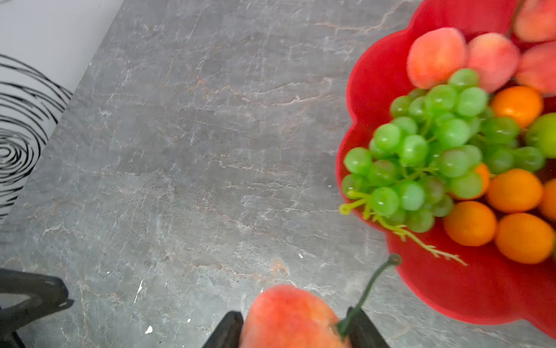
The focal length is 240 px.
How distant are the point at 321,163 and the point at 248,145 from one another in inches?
3.69

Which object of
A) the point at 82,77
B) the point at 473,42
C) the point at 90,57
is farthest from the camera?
the point at 90,57

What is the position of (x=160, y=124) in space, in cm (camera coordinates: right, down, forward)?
(-16.6, -6.5, 36.2)

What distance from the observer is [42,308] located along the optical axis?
14.0 centimetres

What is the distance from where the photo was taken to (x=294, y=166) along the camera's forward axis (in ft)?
0.875

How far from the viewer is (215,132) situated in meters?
0.320

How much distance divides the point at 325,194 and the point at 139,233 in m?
0.249

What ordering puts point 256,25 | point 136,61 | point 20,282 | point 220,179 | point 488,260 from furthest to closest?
point 136,61, point 256,25, point 220,179, point 488,260, point 20,282

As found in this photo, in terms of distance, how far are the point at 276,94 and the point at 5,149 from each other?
1.714ft

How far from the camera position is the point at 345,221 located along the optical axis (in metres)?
0.232

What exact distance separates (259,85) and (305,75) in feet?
0.198

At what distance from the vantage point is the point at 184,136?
33.8cm

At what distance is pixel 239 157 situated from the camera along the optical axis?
0.973 ft

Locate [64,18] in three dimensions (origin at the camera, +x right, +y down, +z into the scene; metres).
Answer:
(-0.381, -0.260, 0.472)

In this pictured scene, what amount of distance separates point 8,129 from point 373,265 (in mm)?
639

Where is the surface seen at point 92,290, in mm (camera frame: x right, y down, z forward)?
(-244, 144, 333)

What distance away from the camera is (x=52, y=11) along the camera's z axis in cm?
46.0

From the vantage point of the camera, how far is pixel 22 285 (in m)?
0.134

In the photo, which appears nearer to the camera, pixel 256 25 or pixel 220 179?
pixel 220 179

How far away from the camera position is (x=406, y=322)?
7.60 inches

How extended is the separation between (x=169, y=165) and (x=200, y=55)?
157 millimetres

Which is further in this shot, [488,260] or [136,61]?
[136,61]

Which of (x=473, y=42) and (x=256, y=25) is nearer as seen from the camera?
(x=473, y=42)
